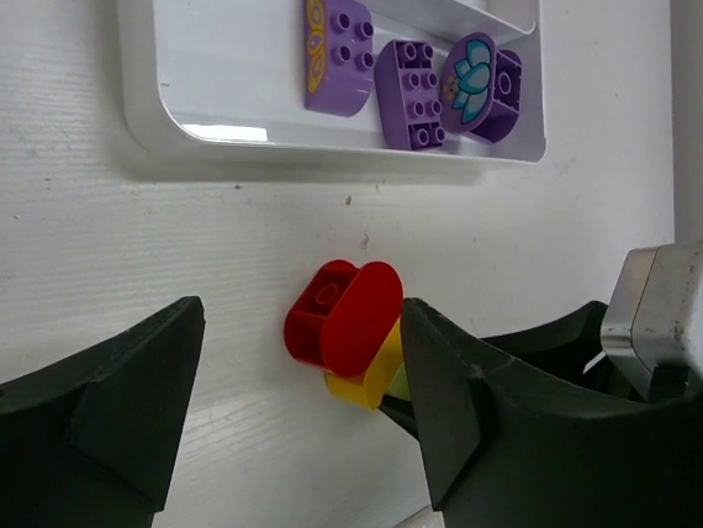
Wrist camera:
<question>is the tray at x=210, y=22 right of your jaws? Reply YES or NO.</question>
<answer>NO</answer>
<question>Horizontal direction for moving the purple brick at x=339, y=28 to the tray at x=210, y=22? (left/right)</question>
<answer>left</answer>
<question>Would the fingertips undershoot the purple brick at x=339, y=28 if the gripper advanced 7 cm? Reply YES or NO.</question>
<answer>YES</answer>
